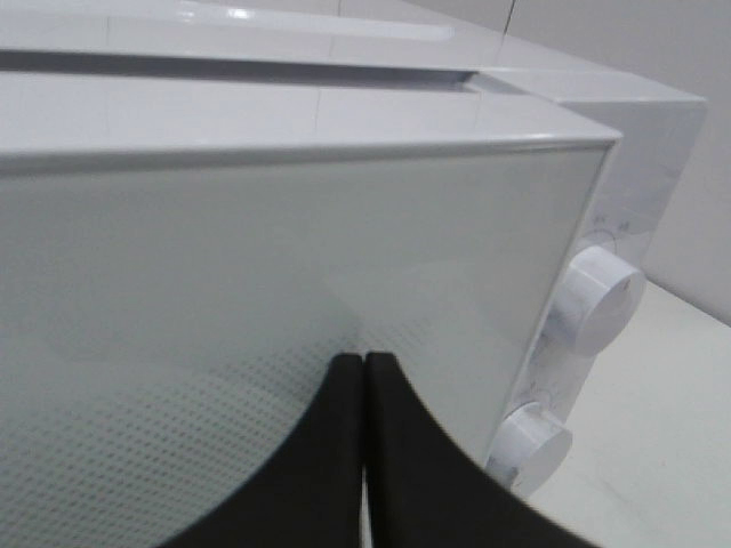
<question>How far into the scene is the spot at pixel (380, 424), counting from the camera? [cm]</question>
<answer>about 8.8 cm</answer>
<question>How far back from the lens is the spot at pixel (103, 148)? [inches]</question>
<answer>about 3.1 in</answer>
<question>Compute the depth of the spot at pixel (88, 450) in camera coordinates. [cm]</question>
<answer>about 9.8 cm</answer>
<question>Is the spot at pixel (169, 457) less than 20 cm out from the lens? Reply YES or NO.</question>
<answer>YES</answer>
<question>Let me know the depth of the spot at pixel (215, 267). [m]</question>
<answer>about 0.094 m</answer>
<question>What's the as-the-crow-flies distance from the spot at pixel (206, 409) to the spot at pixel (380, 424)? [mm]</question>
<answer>about 38 mm</answer>
